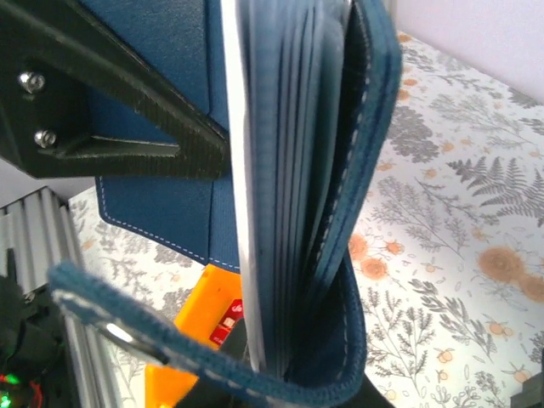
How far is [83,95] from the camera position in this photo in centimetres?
12.8

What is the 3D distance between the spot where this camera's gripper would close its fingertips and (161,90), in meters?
0.079

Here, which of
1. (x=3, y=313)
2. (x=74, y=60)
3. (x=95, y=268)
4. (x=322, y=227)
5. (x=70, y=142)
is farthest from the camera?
(x=95, y=268)

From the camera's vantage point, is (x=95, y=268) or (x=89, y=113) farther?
(x=95, y=268)

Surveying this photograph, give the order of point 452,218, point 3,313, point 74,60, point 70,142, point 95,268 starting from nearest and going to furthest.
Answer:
point 74,60
point 70,142
point 3,313
point 452,218
point 95,268

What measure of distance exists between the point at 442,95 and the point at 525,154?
0.543 feet

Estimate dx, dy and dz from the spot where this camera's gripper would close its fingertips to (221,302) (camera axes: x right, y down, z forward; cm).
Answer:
(-6.1, 7.6, 31.7)

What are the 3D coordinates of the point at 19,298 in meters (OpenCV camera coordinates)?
(-0.263, 0.099, 0.382)

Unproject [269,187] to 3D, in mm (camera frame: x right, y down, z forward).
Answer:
(0, -3, 61)

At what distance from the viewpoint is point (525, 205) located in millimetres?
448

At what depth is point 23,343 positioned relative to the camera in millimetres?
388

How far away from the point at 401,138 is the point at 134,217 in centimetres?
49.0

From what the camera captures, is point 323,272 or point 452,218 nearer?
point 323,272

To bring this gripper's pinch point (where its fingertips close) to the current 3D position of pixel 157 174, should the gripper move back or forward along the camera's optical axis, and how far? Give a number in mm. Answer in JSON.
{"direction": "forward", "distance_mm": 31}

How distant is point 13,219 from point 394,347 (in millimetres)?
615

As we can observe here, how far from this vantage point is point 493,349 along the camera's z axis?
1.180ft

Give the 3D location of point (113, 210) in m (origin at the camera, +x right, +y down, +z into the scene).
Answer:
(-0.066, 0.003, 0.153)

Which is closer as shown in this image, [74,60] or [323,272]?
[323,272]

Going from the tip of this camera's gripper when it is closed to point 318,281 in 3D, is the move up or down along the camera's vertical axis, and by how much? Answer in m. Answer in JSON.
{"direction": "up", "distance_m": 0.019}

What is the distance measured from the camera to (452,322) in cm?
38.3

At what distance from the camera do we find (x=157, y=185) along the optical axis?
0.137 meters

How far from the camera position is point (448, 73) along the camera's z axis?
2.055ft

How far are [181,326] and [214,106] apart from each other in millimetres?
303

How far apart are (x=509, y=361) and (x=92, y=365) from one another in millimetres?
457

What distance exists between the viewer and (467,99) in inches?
22.82

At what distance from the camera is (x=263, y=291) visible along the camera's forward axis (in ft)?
0.224

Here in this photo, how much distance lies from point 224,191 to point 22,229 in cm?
60.2
